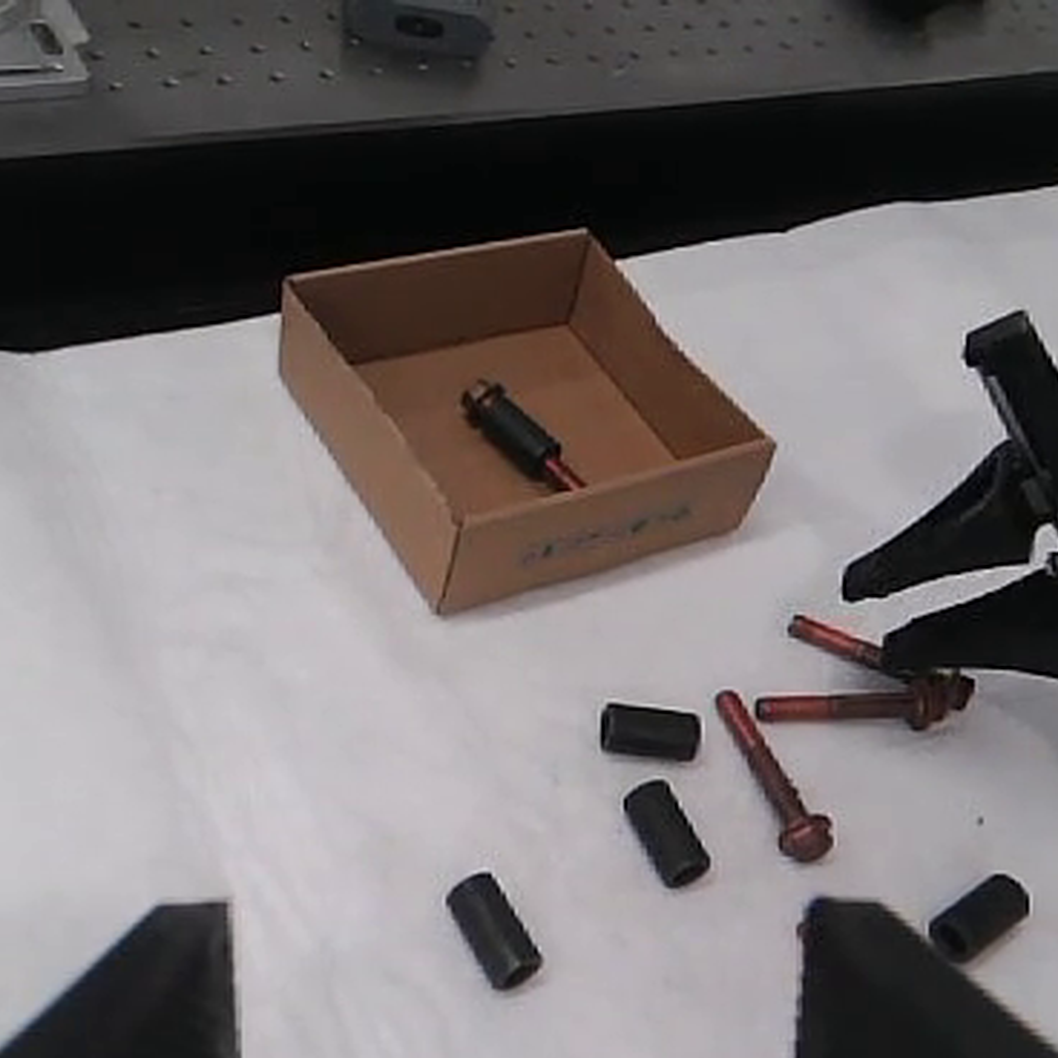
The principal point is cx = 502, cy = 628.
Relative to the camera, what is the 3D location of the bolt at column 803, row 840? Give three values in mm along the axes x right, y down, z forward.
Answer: (102, 72, 481)
